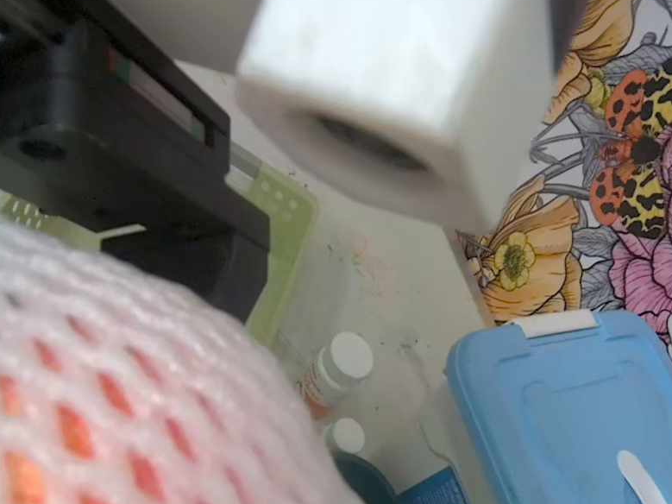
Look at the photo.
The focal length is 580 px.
For the spot at (587,450) versus the spot at (651,48), the deeper object is the spot at (651,48).
The camera's distance to the spot at (574,333) comes out to 47.2 cm.
In camera coordinates, the spot at (6,250) has a depth of 7.9 cm.
For the spot at (575,330) versus the spot at (554,168), closer to the camera is the spot at (575,330).
From the look of it, the spot at (468,390) is 38.7 cm from the camera.
